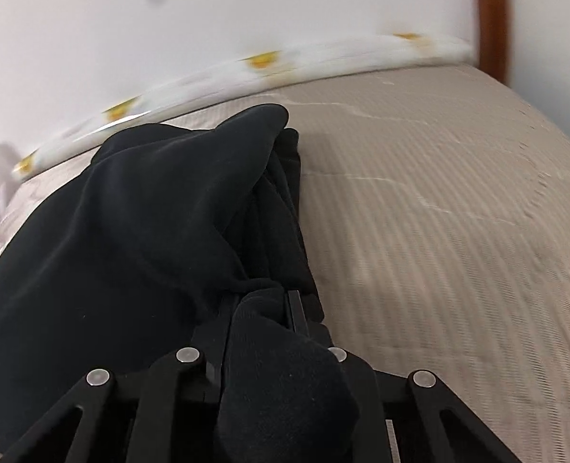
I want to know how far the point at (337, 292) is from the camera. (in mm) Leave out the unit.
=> 174
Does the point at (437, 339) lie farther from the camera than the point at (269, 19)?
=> no
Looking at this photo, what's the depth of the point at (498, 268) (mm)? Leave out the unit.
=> 156
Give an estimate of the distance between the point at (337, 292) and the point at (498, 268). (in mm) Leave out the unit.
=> 110
